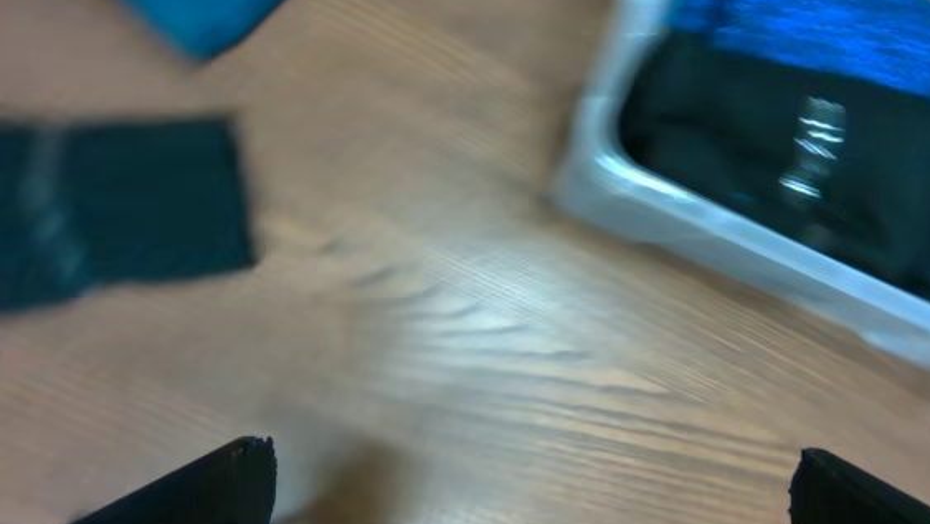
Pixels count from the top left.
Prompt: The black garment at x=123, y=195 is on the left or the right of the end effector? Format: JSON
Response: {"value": "left"}

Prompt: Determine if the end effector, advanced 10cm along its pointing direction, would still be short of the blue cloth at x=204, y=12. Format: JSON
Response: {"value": true}

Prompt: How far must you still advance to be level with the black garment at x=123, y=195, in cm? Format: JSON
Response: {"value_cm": 21.2}

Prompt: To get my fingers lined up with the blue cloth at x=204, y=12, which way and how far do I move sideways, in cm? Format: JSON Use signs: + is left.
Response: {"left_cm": 18.5}

